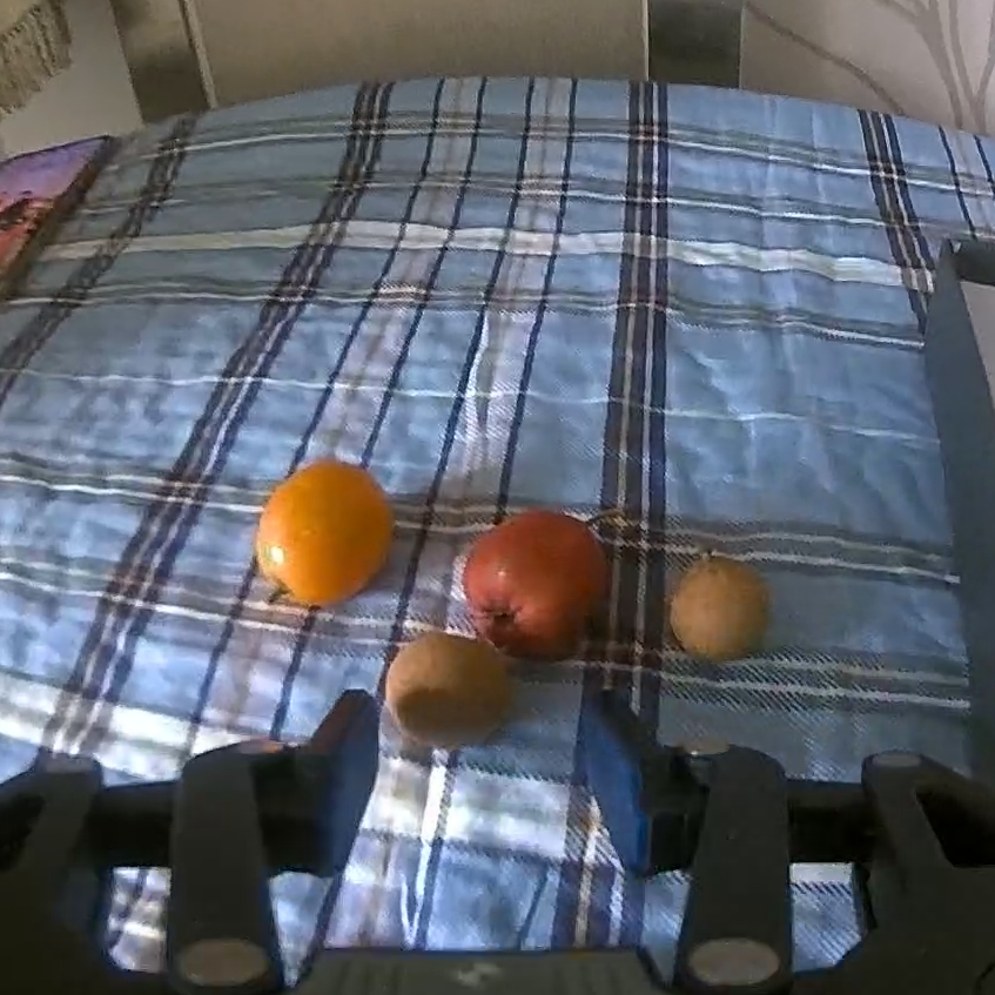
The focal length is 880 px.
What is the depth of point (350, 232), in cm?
33.4
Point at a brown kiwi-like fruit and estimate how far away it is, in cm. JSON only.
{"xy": [450, 690], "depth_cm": 16.9}
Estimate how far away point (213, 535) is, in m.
0.23
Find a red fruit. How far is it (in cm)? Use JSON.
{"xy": [535, 573], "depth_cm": 18.1}
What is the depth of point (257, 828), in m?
0.07
